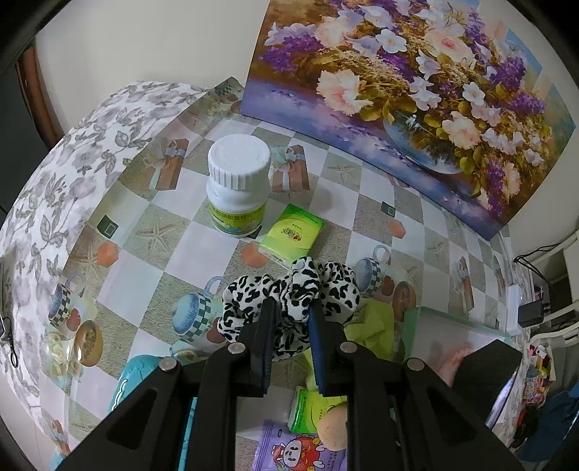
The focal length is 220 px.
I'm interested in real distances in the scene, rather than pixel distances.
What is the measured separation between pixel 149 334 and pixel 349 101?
39.7 centimetres

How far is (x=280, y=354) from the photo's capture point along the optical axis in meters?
0.13

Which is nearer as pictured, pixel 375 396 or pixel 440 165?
pixel 375 396

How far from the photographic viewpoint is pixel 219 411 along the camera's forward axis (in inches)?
1.86

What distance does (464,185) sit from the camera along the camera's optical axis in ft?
0.99

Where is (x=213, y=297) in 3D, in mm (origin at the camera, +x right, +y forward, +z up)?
(-75, 210, -49)

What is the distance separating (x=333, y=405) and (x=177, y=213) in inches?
10.37

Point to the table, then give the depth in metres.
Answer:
(119, 261), 0.194 metres

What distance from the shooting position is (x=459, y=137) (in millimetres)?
247

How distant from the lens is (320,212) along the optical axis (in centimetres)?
27.7

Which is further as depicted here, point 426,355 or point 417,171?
point 417,171

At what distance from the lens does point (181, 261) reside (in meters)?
0.22

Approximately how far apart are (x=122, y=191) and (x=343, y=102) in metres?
0.33

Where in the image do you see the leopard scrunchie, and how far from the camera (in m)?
(290, 294), 0.115 m

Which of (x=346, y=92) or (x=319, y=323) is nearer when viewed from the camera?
(x=319, y=323)

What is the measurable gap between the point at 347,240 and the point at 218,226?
0.15 meters

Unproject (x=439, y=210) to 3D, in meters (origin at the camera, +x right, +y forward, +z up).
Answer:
(0.285, 0.344, 0.072)

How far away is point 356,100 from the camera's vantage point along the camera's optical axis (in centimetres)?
27.0

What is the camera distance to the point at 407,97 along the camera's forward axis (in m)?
0.24
